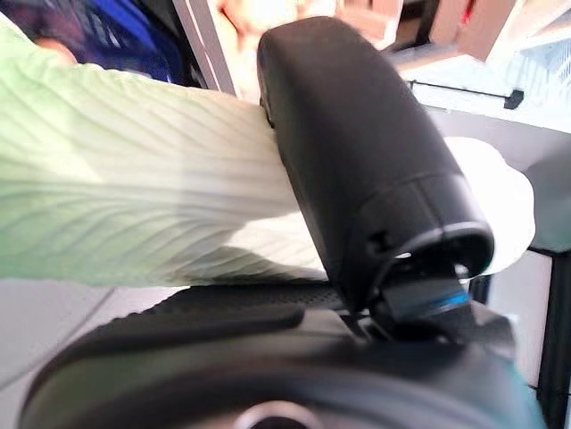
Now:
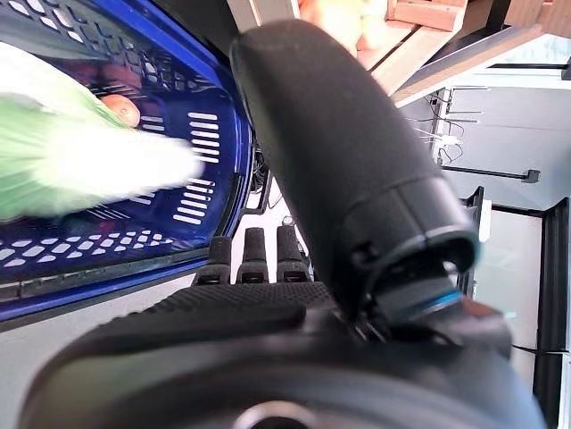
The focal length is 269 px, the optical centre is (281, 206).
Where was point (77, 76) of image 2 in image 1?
[16, 19]
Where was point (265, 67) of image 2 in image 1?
on the gripper
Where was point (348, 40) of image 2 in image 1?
hidden
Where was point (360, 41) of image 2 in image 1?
hidden
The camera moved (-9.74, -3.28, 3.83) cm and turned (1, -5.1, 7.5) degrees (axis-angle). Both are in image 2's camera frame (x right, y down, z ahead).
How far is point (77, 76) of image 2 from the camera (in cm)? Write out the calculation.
Match in image 1: (16, 19)
Lens distortion: too large to triangulate
Depth by eye ≈ 40.2 cm
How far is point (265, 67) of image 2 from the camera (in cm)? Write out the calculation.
Match in image 1: it moves with the camera, so can't triangulate
Depth by eye ≈ 7.6 cm
